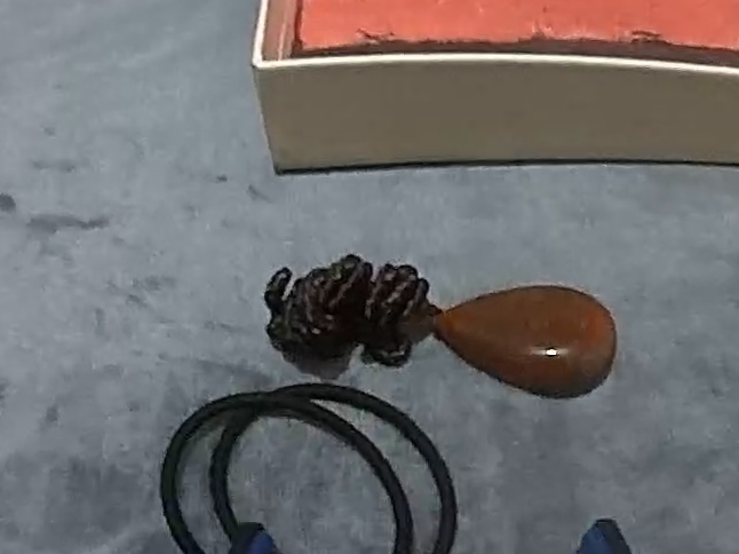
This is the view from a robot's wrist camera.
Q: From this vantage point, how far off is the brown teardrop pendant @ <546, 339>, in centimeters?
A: 14.8 cm, roughly.
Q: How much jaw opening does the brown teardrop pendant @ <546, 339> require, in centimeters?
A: About 2.3 cm across.
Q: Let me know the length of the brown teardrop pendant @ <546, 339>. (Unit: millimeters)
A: It's about 37 mm long.
